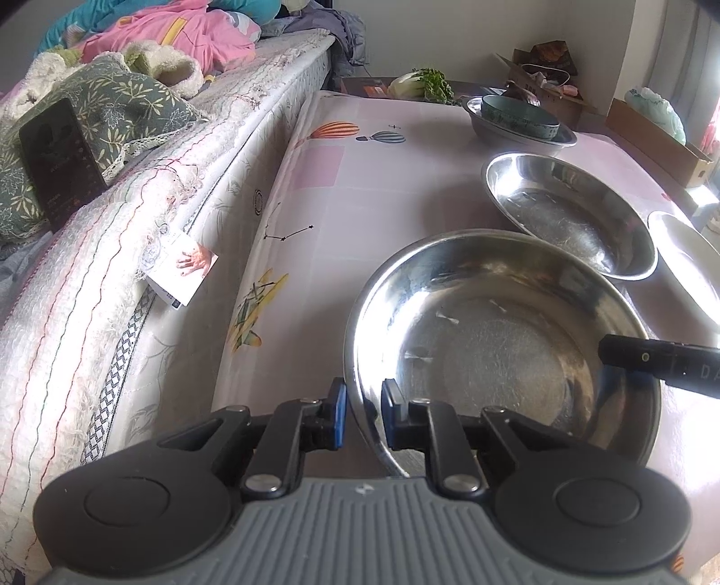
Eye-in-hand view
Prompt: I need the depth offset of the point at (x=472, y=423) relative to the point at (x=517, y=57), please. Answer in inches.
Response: approximately -49.6 inches

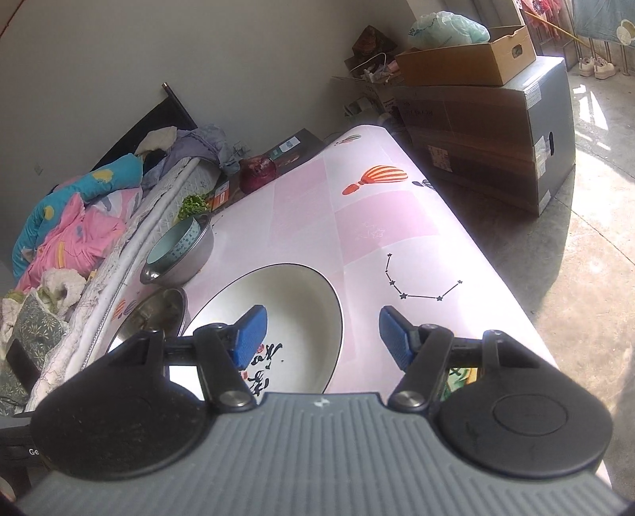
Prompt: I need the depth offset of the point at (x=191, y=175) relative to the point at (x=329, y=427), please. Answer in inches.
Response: approximately 52.2 inches

